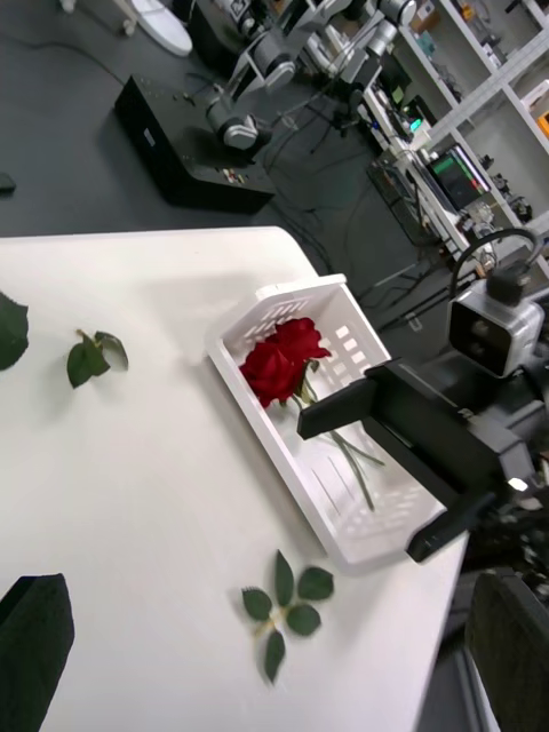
will need to grip the red flower located at (268, 372), how wide is it
Measure in cm. Roughly is fine.
=> about 7cm
